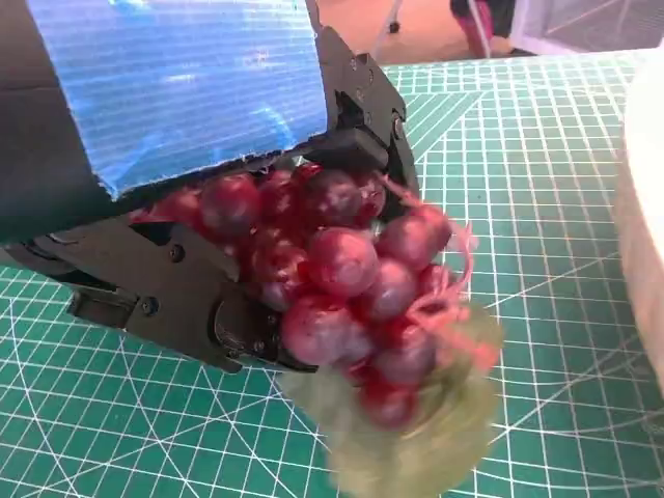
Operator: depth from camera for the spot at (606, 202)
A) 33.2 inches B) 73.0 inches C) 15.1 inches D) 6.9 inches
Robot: D
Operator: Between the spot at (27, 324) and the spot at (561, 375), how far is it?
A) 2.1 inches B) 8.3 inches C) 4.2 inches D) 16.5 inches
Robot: B
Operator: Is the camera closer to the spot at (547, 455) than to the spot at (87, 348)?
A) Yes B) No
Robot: A
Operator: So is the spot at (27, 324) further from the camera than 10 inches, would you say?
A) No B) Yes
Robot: A
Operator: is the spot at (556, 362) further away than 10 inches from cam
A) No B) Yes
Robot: A
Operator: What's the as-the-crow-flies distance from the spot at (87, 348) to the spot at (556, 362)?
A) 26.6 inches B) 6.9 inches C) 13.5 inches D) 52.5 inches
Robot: B
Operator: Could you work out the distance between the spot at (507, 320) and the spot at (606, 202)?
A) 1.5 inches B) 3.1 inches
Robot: B
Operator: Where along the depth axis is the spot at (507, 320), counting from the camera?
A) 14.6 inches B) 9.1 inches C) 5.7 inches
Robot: C
